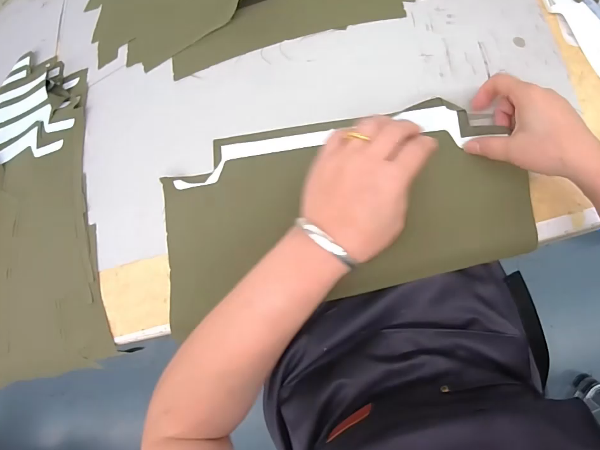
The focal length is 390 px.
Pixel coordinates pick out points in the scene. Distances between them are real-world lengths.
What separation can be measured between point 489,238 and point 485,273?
146 millimetres

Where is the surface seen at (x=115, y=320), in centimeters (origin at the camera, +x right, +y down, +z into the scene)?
(-20.5, 9.7, 38.6)

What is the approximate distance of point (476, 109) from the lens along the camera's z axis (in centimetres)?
32.7

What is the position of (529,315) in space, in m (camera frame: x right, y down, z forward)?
(0.280, 0.111, 0.416)

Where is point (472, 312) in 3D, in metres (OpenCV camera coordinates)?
(0.201, 0.102, 0.421)

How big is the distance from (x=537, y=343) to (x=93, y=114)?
23.68 inches

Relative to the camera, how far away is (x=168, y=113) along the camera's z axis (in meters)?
0.391

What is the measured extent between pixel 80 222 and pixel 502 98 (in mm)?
456

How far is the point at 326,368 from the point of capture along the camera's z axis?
437 millimetres

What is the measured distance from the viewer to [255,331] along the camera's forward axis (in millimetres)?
262

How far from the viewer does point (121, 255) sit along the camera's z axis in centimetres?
39.2

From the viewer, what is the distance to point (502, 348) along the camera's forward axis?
15.51 inches

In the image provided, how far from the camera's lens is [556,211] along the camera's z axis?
1.028 feet

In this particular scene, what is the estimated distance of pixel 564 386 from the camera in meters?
0.921

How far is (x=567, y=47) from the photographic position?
328mm

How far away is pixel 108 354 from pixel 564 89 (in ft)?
1.845

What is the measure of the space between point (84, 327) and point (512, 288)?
0.527 meters
